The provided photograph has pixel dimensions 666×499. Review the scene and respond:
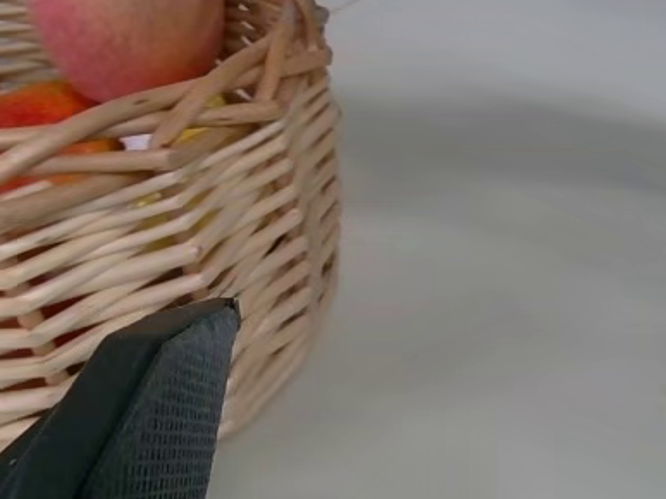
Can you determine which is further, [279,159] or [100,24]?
[100,24]

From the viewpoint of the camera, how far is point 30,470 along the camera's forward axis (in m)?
0.063

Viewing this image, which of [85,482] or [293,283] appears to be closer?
[85,482]

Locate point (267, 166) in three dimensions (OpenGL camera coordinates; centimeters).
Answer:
(-1.6, 2.1, -17.4)

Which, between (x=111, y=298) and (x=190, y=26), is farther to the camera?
(x=190, y=26)

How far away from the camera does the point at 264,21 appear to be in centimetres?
23.4

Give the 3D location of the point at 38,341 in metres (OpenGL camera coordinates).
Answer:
(-0.064, -0.020, -0.155)

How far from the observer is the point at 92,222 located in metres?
0.146

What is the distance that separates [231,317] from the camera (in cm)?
10.4

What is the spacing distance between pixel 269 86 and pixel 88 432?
4.55 inches

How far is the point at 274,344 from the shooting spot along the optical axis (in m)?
0.207

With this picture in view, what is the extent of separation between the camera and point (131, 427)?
6.9 cm

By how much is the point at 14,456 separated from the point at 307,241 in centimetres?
13.8

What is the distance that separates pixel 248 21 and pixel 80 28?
2.14 inches

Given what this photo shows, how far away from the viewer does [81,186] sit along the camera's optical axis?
139 mm

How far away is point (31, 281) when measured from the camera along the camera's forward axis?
14.8 cm

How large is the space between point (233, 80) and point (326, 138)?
0.152 ft

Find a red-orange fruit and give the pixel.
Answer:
(33, 121)
